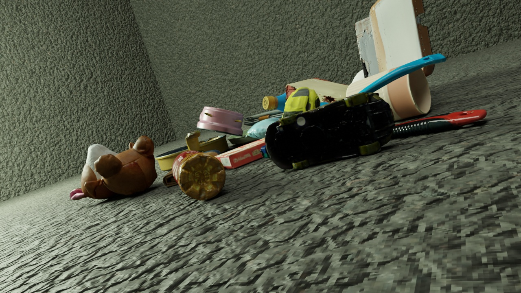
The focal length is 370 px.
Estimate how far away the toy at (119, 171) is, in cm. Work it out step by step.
Endpoints: (72, 191), (156, 177)
Real size ≈ 16.7 cm
Apparent size = √((156 − 72)² + (191 − 177)²) = 85 px
Distance from the camera = focal length × real size / apparent size = 370 × 16.7 / 85 = 72.7 cm
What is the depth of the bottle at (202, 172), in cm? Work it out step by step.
Endpoints: (173, 175), (225, 175)
Real size ≈ 7.4 cm
Apparent size = 225 − 173 = 52 px
Distance from the camera = focal length × real size / apparent size = 370 × 7.4 / 52 = 52.7 cm
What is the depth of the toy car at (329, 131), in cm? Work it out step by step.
Endpoints: (269, 155), (392, 114)
Real size ≈ 15.7 cm
Apparent size = √((392 − 269)² + (155 − 114)²) = 130 px
Distance from the camera = focal length × real size / apparent size = 370 × 15.7 / 130 = 44.7 cm
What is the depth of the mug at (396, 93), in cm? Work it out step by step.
Endpoints: (345, 95), (429, 90)
Real size ≈ 13.8 cm
Apparent size = √((429 − 345)² + (95 − 90)²) = 84 px
Distance from the camera = focal length × real size / apparent size = 370 × 13.8 / 84 = 60.8 cm
